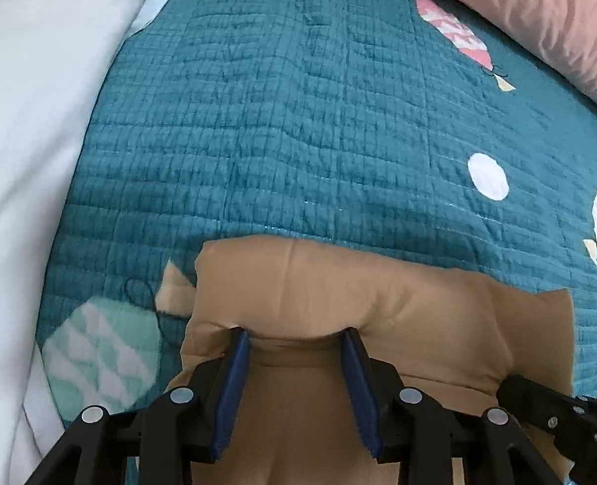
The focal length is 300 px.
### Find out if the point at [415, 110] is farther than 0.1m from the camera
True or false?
true

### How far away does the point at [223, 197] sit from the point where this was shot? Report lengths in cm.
roughly 16.5cm

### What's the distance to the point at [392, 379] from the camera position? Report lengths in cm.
roughly 8.4cm

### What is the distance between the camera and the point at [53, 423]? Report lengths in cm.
roughly 11.9cm

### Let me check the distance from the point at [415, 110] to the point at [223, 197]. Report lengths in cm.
roughly 14.7cm

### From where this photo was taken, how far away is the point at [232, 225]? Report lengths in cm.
roughly 16.3cm

